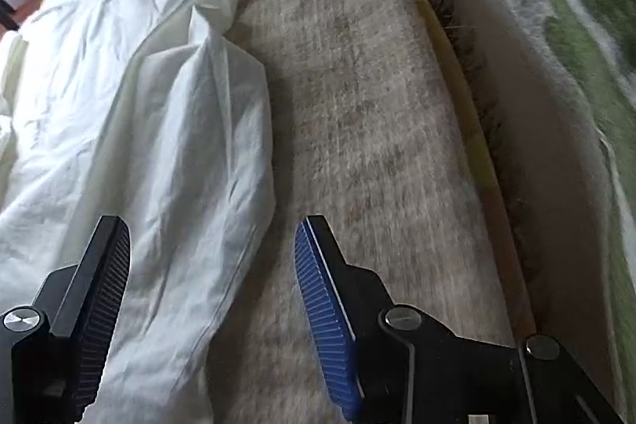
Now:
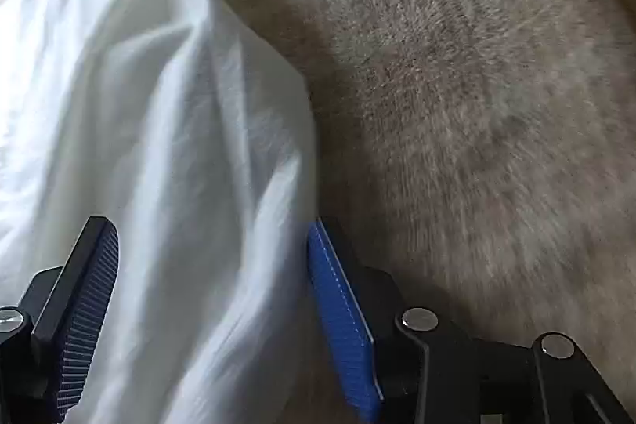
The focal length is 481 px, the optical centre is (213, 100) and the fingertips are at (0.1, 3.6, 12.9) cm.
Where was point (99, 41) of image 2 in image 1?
[129, 61]
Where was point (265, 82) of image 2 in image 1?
[246, 89]
